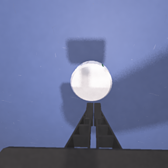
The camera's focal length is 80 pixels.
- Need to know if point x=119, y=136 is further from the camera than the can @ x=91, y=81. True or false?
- True.
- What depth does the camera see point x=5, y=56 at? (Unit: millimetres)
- 206 mm.
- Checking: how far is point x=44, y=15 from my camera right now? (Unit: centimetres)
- 16 cm.
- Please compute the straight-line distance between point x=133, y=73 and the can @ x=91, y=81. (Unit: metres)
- 0.10 m.
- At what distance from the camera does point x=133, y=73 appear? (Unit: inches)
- 7 in.
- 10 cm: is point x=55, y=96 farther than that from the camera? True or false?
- True.
